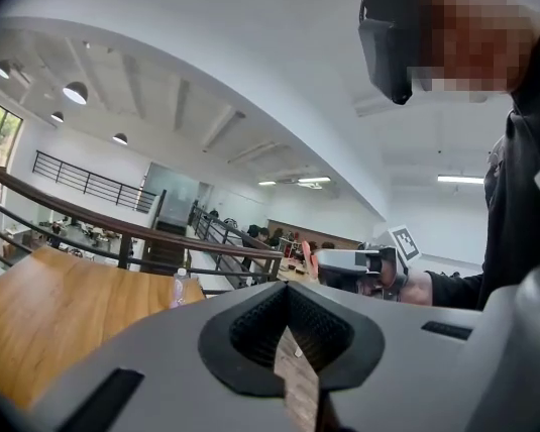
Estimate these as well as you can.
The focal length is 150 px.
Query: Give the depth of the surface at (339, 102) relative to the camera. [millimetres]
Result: around 1532 millimetres
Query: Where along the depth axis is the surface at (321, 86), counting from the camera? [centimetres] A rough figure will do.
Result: around 133 centimetres
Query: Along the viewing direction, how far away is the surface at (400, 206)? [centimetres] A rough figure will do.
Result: around 289 centimetres
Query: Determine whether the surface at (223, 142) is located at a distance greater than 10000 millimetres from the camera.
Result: nope
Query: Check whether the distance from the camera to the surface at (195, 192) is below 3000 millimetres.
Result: nope
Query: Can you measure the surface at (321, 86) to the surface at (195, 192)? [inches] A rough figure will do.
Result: around 235 inches
